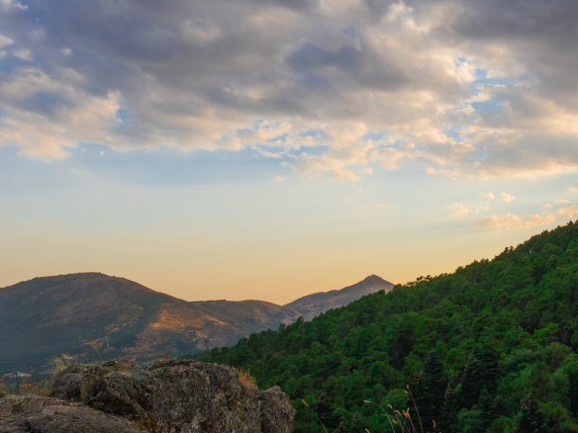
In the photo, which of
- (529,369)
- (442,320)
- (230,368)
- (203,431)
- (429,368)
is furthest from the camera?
(442,320)

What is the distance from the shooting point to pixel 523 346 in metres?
48.6

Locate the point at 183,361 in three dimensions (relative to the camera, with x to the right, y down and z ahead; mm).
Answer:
(-2080, 2922, 10167)

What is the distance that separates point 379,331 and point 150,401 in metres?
65.9

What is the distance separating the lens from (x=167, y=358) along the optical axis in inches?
394

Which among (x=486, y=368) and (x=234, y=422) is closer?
(x=234, y=422)

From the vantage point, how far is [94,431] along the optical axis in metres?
6.51

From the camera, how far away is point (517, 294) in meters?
63.8

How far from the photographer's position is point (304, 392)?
5486cm

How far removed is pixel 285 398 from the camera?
43.9ft

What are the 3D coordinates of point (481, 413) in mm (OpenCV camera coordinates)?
(15995, 16125, 38450)

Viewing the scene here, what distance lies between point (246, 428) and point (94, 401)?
11.9 ft

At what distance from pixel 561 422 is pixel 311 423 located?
22.0 meters

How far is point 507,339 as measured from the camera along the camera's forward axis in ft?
168

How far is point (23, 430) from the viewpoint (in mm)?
6068

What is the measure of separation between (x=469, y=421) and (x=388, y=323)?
3579 cm

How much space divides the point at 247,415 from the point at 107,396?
351 centimetres

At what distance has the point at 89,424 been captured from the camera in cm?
660

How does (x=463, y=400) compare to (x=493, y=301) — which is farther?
(x=493, y=301)

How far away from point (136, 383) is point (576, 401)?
135ft

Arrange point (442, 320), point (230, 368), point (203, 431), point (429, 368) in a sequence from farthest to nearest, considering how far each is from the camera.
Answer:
point (442, 320), point (429, 368), point (230, 368), point (203, 431)

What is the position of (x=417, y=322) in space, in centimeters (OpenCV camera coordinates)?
(1901, 1536, 6816)
